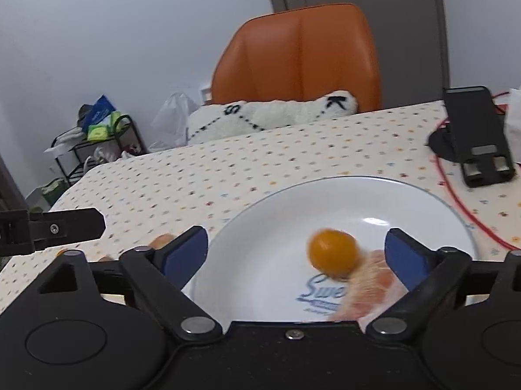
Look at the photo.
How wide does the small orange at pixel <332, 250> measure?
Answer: 0.040 meters.
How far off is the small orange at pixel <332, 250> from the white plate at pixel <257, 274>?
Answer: 0.073 meters.
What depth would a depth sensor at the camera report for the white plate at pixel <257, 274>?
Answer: 0.260 meters.
